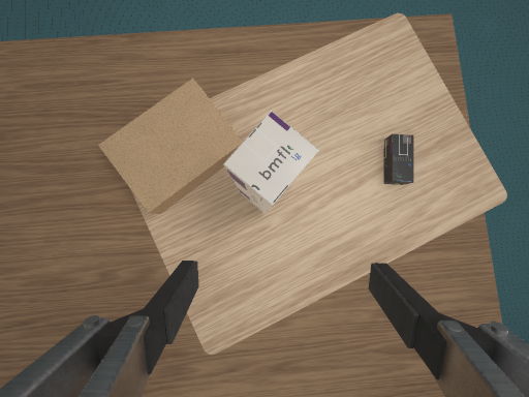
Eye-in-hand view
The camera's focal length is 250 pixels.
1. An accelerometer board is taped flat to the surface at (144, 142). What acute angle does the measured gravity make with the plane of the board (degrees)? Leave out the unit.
90
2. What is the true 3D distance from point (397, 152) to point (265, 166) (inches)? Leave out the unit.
12.9
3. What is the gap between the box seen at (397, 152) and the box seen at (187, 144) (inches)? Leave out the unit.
10.4
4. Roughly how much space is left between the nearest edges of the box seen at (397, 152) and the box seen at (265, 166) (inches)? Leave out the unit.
7.1
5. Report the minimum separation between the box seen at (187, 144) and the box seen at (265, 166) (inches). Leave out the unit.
1.8
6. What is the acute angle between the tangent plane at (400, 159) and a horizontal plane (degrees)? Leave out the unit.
0
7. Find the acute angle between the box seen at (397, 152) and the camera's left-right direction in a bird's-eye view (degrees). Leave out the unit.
87
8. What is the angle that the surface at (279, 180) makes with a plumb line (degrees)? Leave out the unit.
90
